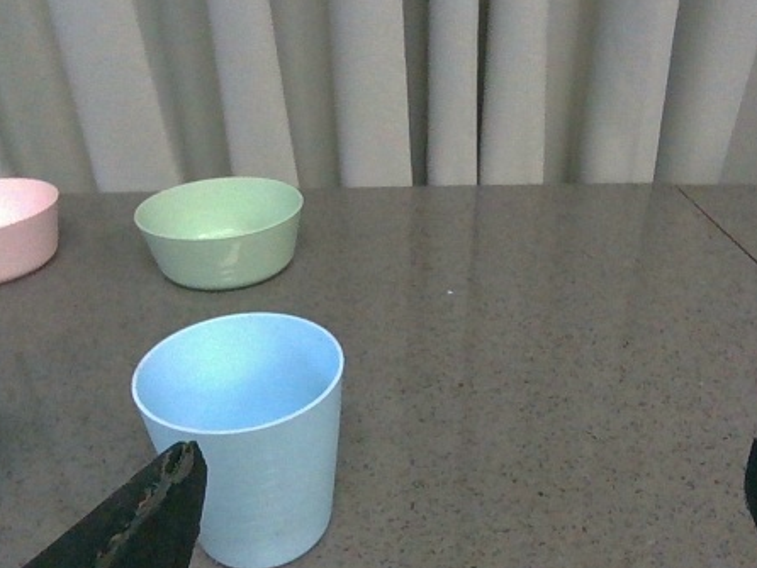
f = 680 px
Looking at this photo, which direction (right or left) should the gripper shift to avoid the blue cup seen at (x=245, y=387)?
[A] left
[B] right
[B]
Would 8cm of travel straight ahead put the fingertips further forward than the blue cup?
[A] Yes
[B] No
[B]
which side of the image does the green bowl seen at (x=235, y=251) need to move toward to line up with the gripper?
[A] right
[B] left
[A]
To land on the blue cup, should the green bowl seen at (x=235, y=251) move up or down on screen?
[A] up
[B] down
[B]
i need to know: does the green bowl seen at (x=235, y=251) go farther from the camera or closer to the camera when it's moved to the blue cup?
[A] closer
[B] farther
[A]
